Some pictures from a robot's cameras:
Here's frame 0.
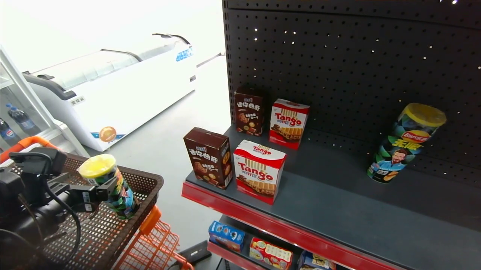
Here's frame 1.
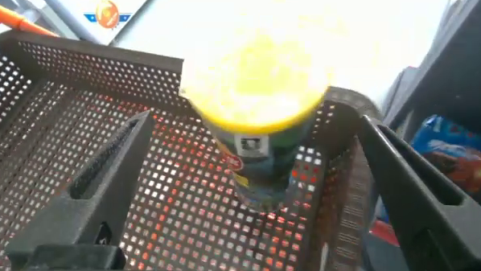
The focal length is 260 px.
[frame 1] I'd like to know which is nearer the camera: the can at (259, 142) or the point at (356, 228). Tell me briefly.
Closer: the can at (259, 142)
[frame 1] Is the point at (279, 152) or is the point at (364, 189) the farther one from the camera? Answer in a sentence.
The point at (364, 189) is deeper.
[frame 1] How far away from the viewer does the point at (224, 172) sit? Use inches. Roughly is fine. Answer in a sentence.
The depth is 13 in.
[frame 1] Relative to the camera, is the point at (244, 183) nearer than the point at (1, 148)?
Yes.
